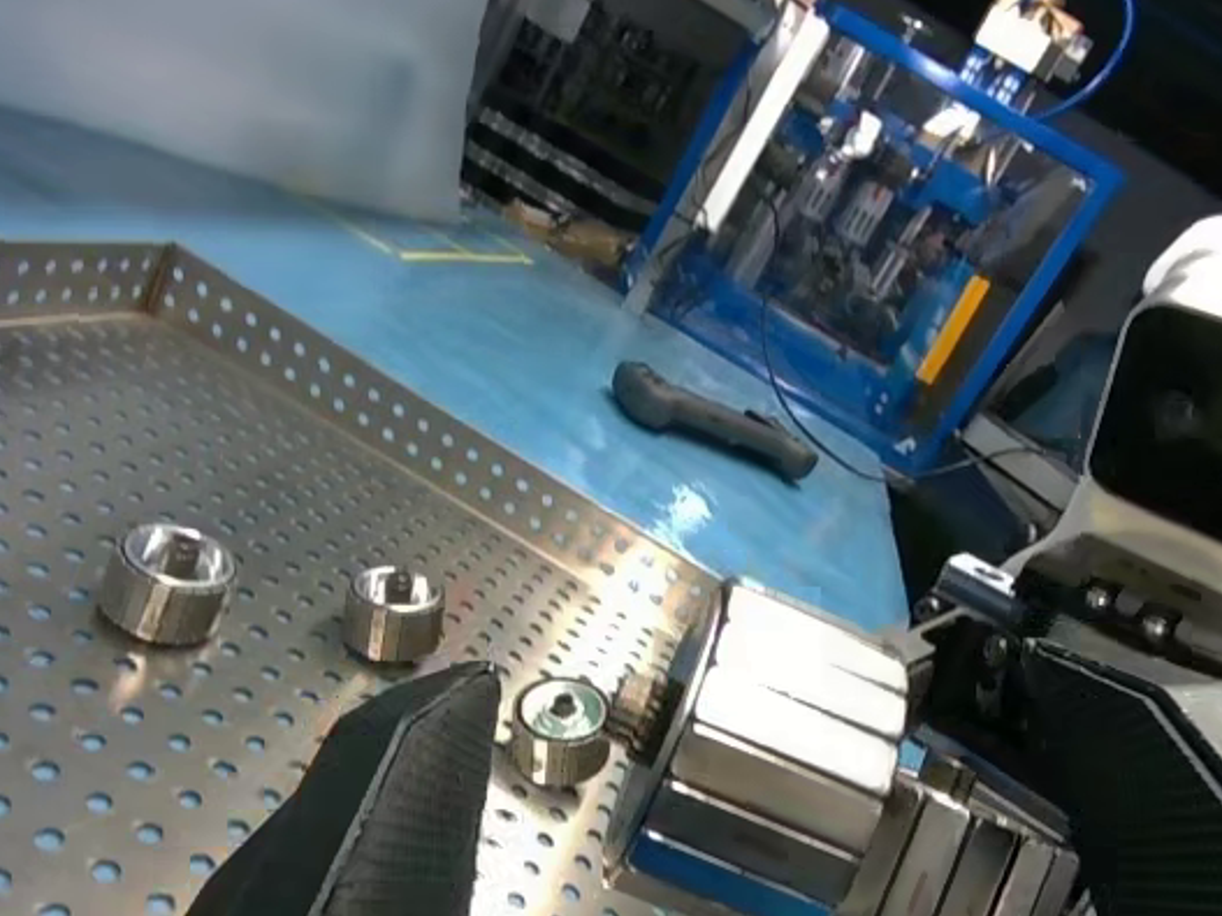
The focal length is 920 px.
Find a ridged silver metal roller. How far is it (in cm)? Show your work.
Pixel: (170, 578)
Edge pixels: (144, 641), (189, 529)
Size in the image = sqrt((189 - 144)^2 + (641 - 529)^2) = 121 px
True size ≈ 3.9 cm
Depth = focal length * true size / size in the image = 920 * 3.9 / 121 = 29.7 cm
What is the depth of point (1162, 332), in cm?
14.4
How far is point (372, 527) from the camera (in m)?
0.42
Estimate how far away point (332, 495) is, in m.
0.43
